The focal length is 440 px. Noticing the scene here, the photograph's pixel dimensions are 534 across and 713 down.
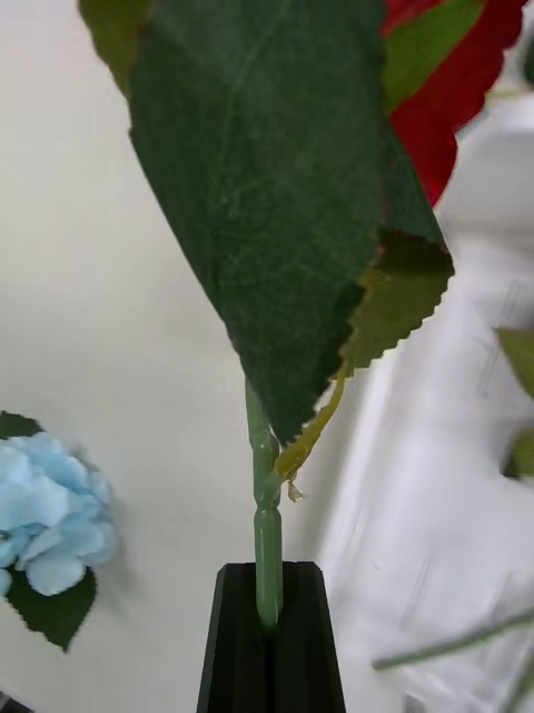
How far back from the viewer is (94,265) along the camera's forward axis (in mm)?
389

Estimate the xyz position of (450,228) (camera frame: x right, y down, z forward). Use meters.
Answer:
(0.122, -0.083, 0.281)

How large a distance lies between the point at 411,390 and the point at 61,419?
1.038 feet

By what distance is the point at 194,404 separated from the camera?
0.36 meters

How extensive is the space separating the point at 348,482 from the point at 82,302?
0.28m

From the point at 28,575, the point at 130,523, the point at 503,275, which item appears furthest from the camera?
the point at 130,523

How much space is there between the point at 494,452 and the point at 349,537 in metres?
0.12

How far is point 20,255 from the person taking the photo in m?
0.42

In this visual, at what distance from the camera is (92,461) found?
0.40 meters

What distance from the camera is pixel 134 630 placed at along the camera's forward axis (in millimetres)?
402

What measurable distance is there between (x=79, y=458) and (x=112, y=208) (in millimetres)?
230

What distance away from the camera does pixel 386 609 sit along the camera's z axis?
30.7 centimetres

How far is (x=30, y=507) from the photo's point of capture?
35.2 cm

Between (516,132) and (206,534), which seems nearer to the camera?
(516,132)

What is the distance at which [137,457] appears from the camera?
0.39 m

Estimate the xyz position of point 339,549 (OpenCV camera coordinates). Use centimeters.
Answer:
(5.7, 13.9, 31.7)

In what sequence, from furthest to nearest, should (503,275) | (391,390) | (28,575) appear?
(28,575)
(391,390)
(503,275)

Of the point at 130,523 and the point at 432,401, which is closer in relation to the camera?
the point at 432,401

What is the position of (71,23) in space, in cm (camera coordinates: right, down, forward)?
(-16.6, -29.3, 38.0)

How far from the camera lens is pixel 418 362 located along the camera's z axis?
0.29m

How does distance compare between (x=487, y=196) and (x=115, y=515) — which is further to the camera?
(x=115, y=515)

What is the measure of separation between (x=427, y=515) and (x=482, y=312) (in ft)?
0.45

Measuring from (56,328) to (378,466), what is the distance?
1.021ft
